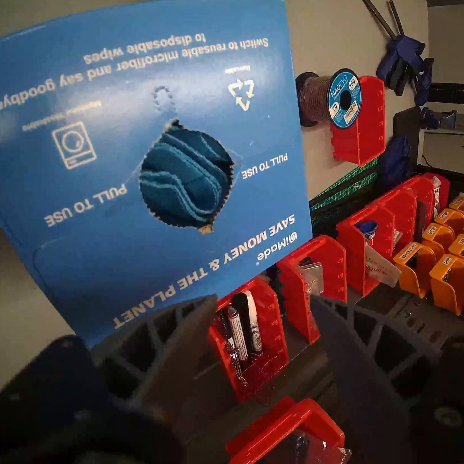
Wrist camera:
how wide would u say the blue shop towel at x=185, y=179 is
Maybe 53 mm.

